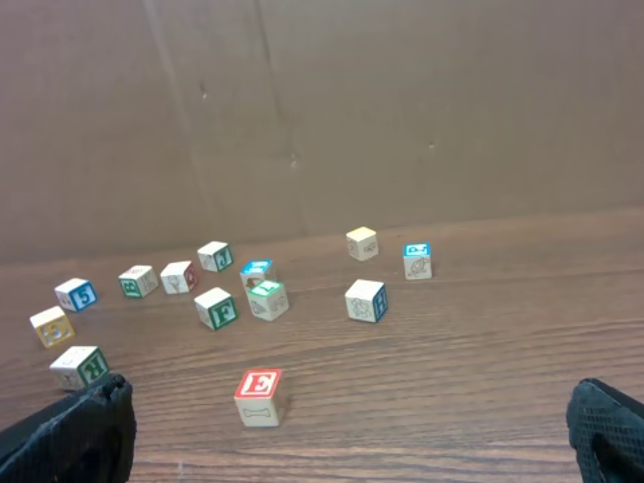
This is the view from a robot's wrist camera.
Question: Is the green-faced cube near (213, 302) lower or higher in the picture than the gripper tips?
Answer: In the picture, the green-faced cube near (213, 302) appears higher than the gripper tips.

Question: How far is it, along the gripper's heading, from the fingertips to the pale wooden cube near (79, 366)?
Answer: About 23.3 cm, forward only.

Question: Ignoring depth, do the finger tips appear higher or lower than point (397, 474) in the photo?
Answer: The finger tips are higher in the photo.

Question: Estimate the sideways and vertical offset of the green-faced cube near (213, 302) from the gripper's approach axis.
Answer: The gripper should go 15.6 cm to the left and 17.8 cm down.

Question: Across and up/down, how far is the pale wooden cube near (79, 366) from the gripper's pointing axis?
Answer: To center the pale wooden cube near (79, 366) on the tool axis, the gripper moves 25.6 cm to the left and 19.5 cm down.

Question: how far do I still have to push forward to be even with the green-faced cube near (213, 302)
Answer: 31.4 cm from the fingertips.

